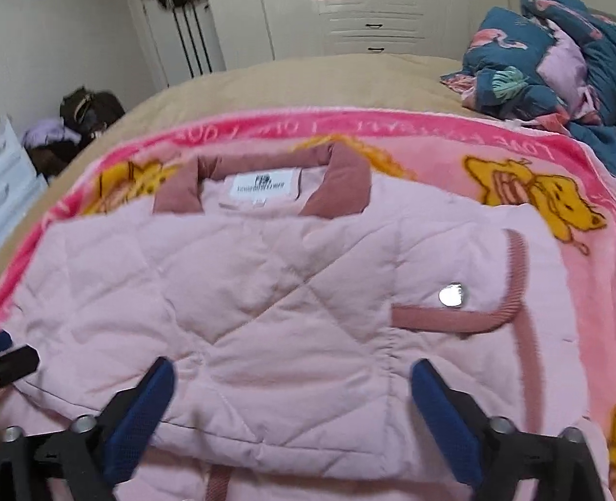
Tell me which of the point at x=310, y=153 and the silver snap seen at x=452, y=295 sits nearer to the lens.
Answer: The silver snap seen at x=452, y=295.
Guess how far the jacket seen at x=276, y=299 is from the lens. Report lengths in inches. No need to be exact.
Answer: The jacket seen at x=276, y=299 sits about 6 inches away.
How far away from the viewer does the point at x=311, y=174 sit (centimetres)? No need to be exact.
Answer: It's 33 centimetres away.
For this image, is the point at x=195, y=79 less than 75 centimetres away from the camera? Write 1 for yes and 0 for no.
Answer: 0
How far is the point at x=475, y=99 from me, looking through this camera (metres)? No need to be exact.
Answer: It's 0.53 metres away.
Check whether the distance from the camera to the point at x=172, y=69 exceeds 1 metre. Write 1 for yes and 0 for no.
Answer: 1
